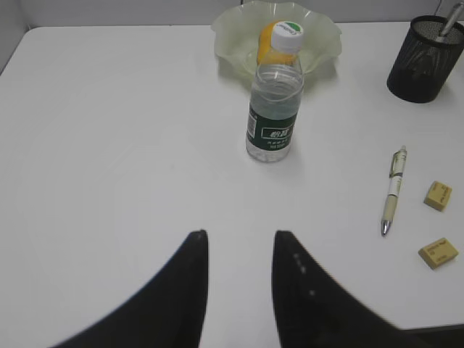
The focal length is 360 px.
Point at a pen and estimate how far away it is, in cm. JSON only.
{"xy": [396, 168], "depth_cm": 43.9}
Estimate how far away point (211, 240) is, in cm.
37.8
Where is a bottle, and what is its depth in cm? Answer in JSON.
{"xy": [279, 79], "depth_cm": 36.6}
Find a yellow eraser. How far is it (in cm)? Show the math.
Location: (440, 251)
Edges: (424, 260), (452, 245)
Size in the image = sqrt((452 - 424)^2 + (260 - 245)^2) = 32 px
True size: about 3.4 cm
Depth = focal length * true size / size in the image = 360 * 3.4 / 32 = 38.2 cm
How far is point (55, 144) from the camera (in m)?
0.463
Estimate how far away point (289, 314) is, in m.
0.092
